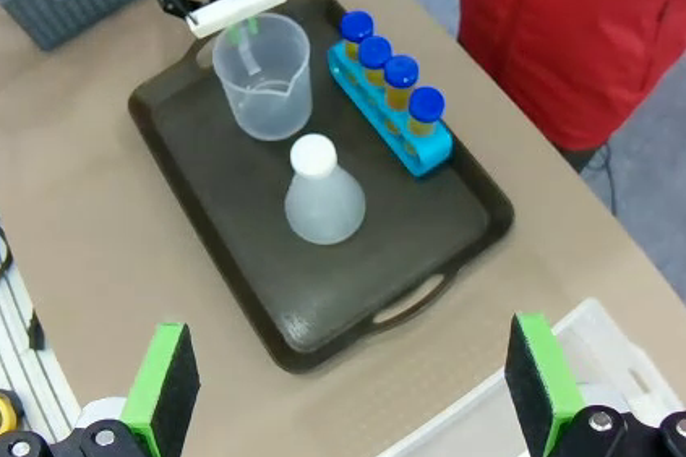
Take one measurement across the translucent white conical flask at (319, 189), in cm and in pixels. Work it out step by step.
Actual size ≈ 7.2 cm
Edges: (289, 189), (362, 189)
Size in the image = 362 - 289 = 73 px
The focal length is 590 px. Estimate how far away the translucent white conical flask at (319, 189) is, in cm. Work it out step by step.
Depth = focal length · actual size / size in the image = 590 · 7.2 / 73 = 58.2 cm
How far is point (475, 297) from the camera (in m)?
0.58
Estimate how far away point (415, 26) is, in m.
0.72
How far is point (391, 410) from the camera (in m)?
0.54
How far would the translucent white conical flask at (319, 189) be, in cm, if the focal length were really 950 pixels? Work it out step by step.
Depth = focal length · actual size / size in the image = 950 · 7.2 / 73 = 93.7 cm
